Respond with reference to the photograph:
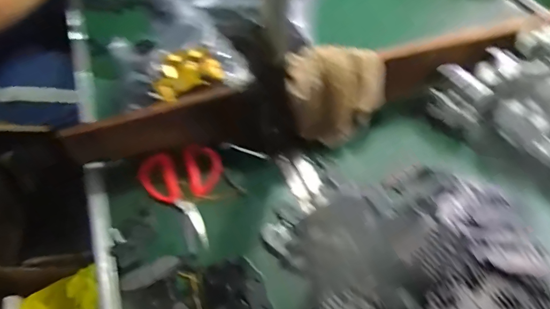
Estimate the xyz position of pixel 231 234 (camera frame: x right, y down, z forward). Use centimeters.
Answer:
(-5.6, 10.5, 54.4)

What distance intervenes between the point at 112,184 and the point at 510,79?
24.86 inches

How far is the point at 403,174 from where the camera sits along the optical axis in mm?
606

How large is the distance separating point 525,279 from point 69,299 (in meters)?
0.702

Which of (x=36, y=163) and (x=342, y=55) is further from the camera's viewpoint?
(x=36, y=163)

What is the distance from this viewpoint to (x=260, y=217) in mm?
559

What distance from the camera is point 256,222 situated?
1.819ft

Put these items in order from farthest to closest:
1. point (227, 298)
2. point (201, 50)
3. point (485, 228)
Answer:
point (201, 50) > point (485, 228) > point (227, 298)

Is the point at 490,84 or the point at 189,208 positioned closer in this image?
the point at 189,208

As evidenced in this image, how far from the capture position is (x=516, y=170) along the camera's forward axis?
0.617 meters

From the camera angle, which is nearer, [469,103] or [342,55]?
[342,55]

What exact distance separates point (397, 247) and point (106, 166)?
42.6 centimetres

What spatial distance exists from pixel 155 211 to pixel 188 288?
0.419 ft

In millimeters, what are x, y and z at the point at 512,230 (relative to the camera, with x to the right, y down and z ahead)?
(312, 99, 551)

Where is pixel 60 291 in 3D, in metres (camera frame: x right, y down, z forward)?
(-0.380, 0.243, 0.735)

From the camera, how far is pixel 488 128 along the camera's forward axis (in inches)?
25.35

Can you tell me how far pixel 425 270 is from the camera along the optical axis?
0.489 m

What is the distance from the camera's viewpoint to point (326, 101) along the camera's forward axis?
23.26 inches

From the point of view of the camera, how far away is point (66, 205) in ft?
5.013

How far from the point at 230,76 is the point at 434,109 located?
0.329 m

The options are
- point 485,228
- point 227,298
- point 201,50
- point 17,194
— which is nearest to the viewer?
point 227,298

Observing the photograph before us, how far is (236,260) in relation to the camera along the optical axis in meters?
0.519

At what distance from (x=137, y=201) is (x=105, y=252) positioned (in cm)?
8.1
